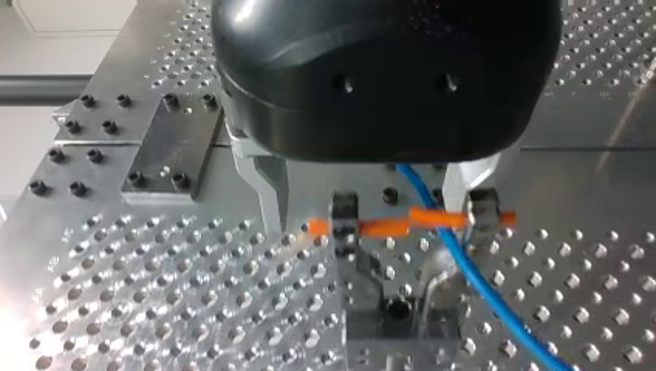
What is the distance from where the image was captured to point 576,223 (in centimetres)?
28.2

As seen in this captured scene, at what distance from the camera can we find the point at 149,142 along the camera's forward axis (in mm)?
342

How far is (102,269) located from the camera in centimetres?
28.4

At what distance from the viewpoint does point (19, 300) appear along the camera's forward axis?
0.274 metres

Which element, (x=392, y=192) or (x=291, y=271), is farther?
(x=392, y=192)

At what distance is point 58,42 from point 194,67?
1.589m

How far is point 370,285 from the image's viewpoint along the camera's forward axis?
0.107 m

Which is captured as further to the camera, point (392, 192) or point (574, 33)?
point (574, 33)

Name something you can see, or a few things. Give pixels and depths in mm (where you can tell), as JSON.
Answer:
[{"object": "cable", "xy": [464, 271]}, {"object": "orange clip", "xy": [403, 226], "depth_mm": 93}]

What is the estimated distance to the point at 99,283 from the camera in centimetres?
27.8

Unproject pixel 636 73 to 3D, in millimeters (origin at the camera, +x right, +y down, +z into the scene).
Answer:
(232, -97, 361)

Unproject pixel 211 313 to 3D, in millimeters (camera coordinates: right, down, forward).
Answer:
(-68, 63, 261)

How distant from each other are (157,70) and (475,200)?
0.378 meters

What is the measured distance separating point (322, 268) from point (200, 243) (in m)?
0.079

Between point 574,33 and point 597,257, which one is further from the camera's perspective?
point 574,33

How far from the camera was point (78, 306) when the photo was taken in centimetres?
27.0

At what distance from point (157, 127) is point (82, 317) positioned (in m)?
0.149

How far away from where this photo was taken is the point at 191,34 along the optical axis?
17.12 inches
